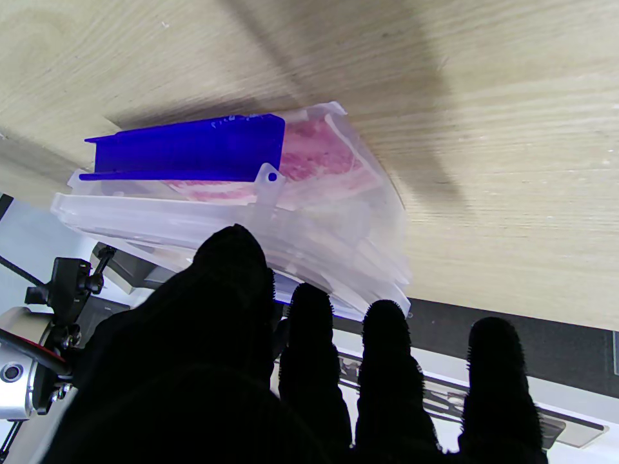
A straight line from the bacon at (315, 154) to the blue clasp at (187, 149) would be 2.4 inches long.
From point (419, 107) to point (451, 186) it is 2.7 inches.
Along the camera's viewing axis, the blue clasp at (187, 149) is 6.5 inches out.
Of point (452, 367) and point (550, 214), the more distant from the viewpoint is point (452, 367).
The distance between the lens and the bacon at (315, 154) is 6.8 inches.
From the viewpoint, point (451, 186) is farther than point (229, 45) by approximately 2.4 inches.
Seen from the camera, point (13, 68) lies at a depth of 7.8 inches.
